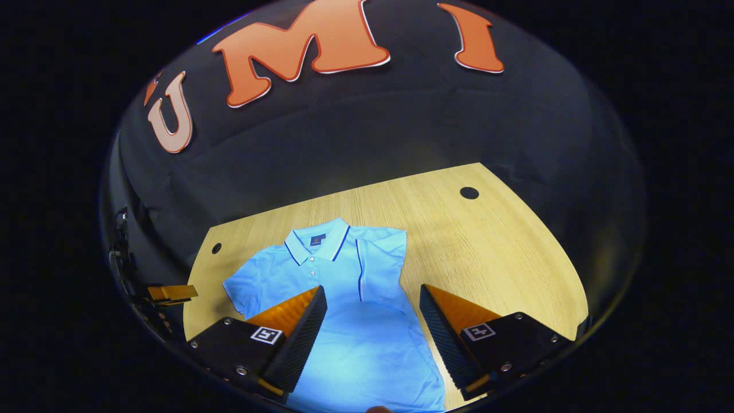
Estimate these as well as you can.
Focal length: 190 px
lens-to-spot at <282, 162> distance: 419 millimeters
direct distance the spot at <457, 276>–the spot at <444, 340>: 254 millimeters
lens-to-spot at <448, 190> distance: 468 millimeters
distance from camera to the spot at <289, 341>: 65 millimeters
